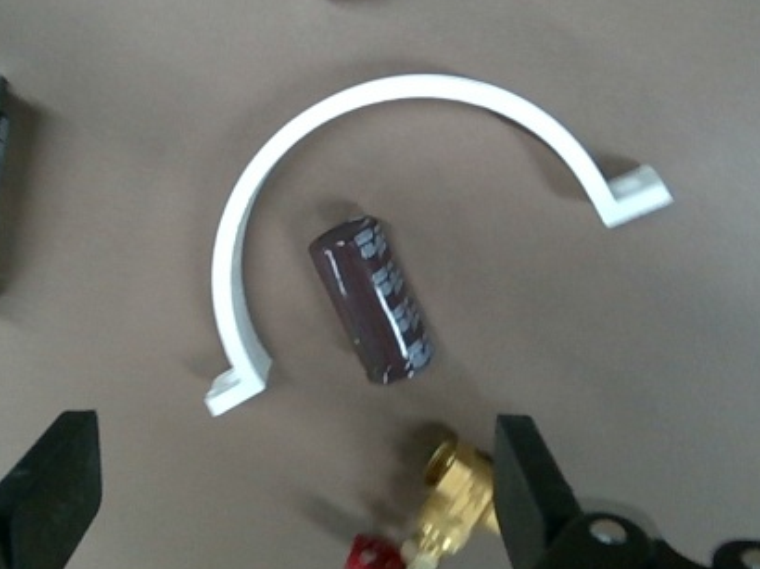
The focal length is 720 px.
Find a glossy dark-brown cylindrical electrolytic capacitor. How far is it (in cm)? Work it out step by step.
Pixel: (354, 260)
Edges: (339, 227), (410, 376)
Apparent size = √((410 - 339)² + (376 - 227)²) = 165 px
Actual size ≈ 6.4 cm
Depth = focal length × actual size / apparent size = 720 × 6.4 / 165 = 27.9 cm
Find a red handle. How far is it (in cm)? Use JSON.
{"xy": [375, 568], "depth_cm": 29.8}
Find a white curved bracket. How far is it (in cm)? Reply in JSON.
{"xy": [625, 197], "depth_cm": 26.2}
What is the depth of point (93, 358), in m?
0.32
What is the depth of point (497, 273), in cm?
29.4
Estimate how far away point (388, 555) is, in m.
0.31
